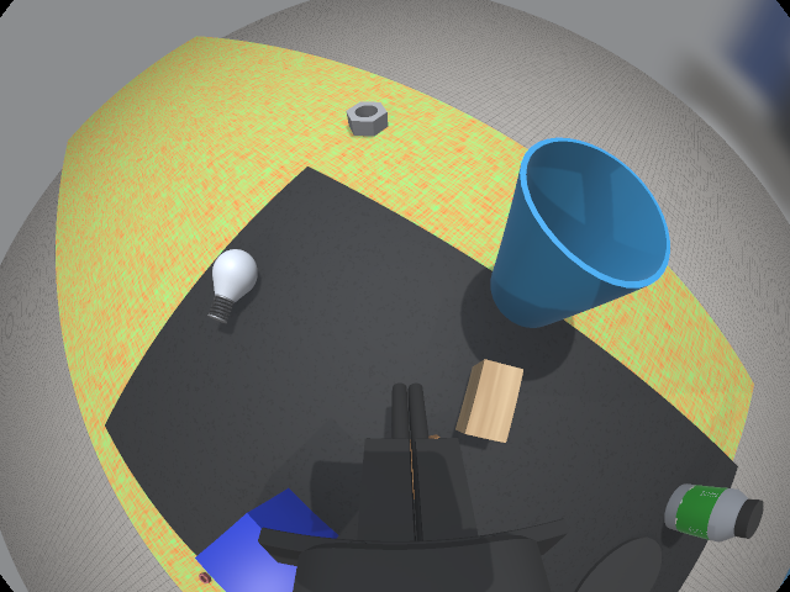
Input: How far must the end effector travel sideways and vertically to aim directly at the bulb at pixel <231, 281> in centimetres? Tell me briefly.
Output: Approximately 12.2 centimetres to the left and 3.6 centimetres up.
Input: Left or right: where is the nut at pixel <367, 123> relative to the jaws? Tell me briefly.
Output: For the nut at pixel <367, 123>, it's left.
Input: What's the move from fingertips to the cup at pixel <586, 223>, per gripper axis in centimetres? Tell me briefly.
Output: Estimate: 12.2 centimetres to the right, 8.1 centimetres up and 5.5 centimetres forward.
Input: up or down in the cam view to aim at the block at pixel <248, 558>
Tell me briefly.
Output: Shift down.
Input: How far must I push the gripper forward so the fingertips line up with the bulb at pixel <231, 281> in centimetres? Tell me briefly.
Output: Roughly 6.5 centimetres ahead of the tips.
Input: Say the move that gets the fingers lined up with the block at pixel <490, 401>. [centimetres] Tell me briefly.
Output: Translate 4.8 centimetres to the right and 1.3 centimetres down.
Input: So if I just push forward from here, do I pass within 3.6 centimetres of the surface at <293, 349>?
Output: No.
